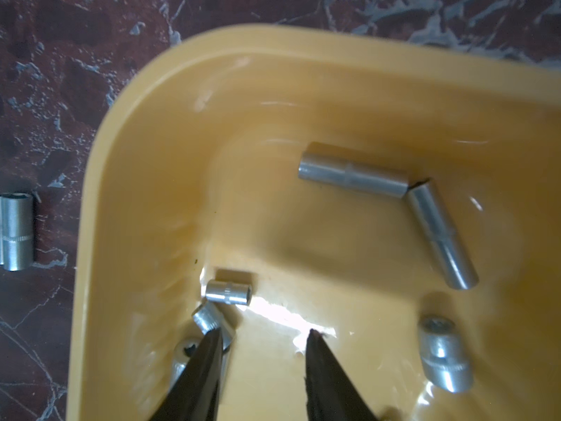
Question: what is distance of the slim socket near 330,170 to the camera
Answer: 10 cm

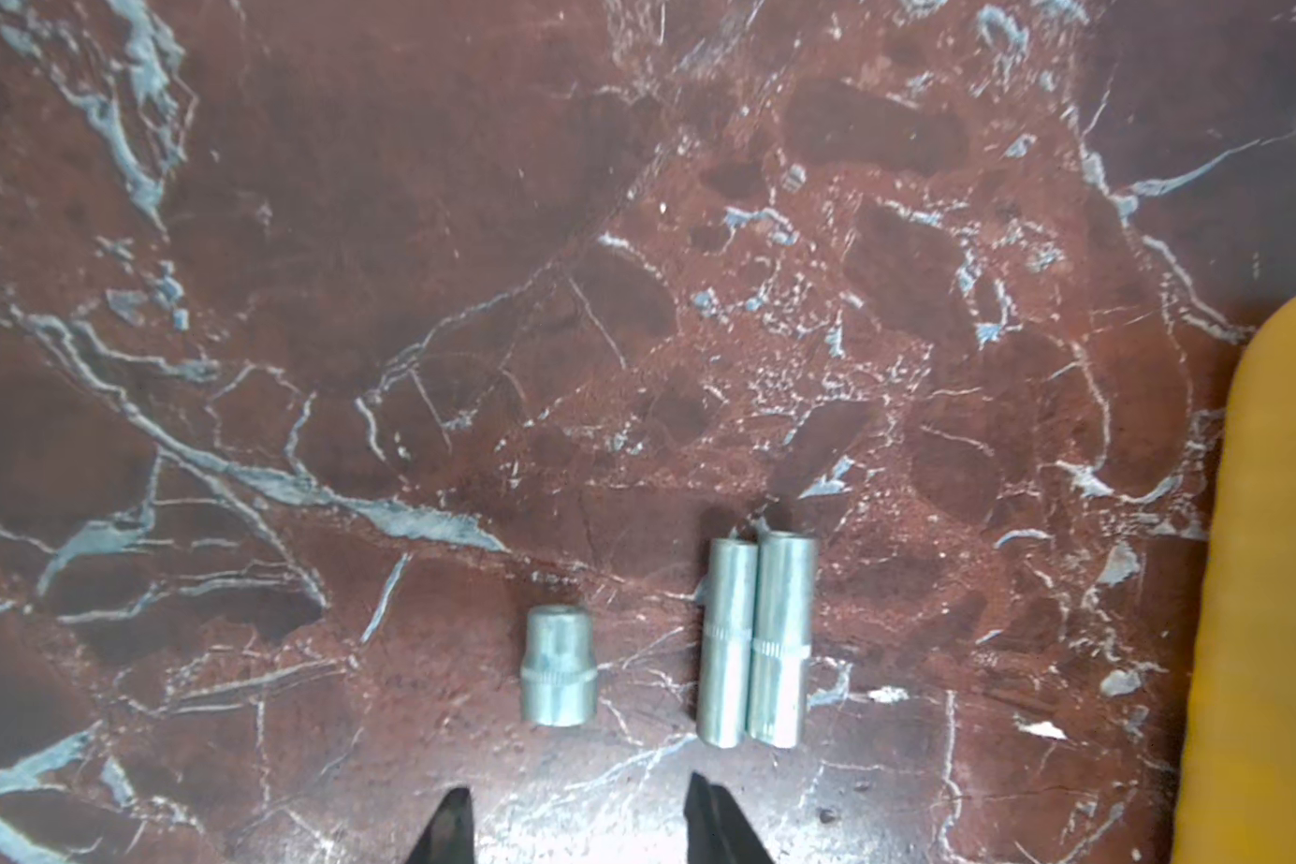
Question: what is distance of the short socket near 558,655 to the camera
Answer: 14 cm

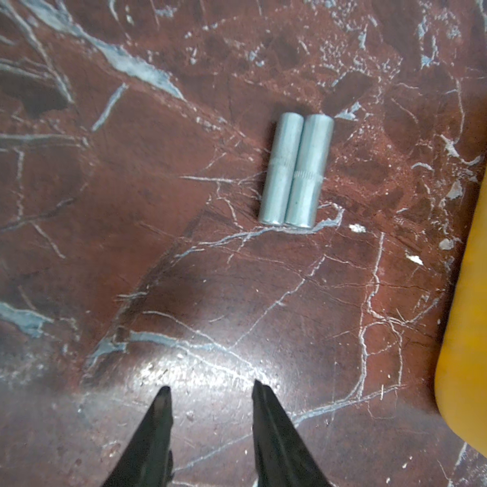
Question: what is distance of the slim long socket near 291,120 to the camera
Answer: 12 cm

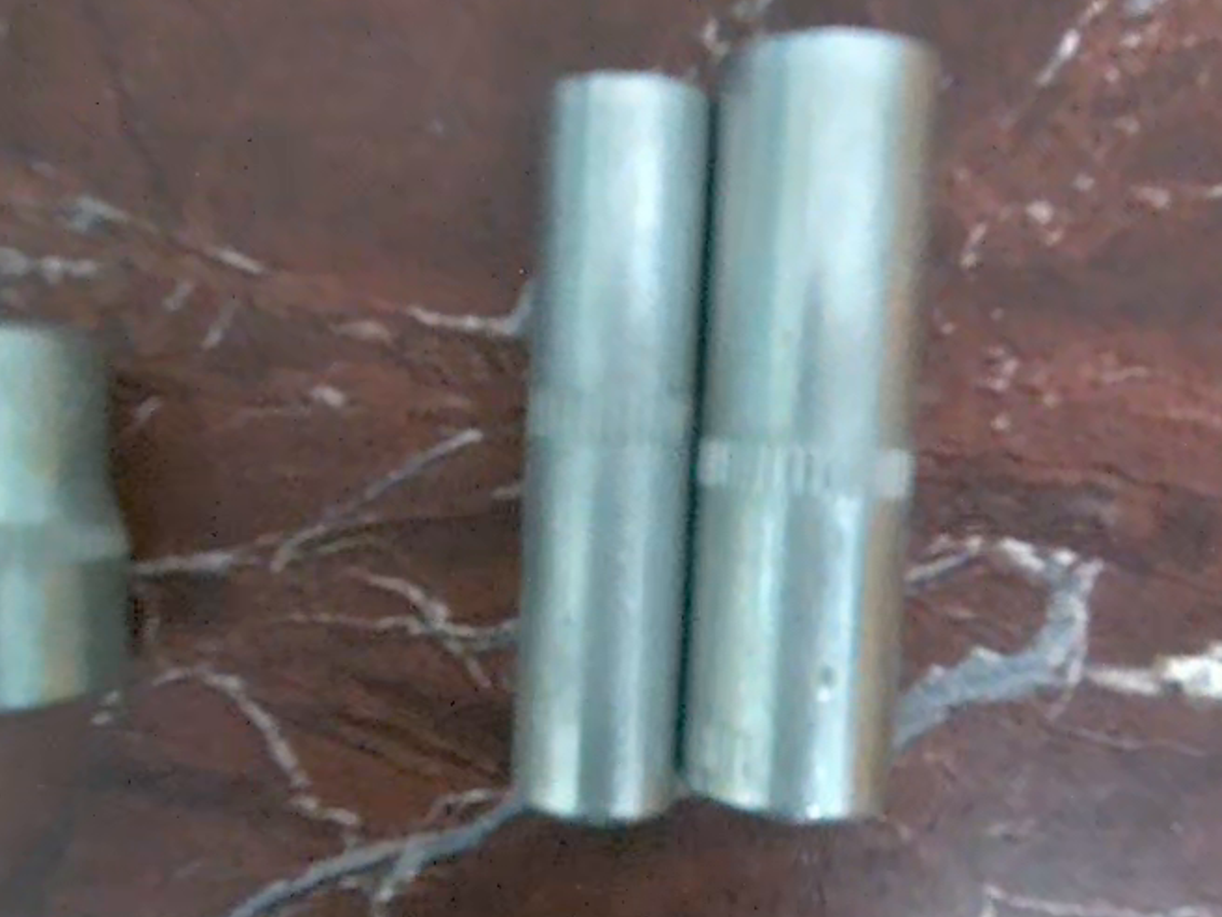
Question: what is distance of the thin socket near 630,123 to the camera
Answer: 8 cm

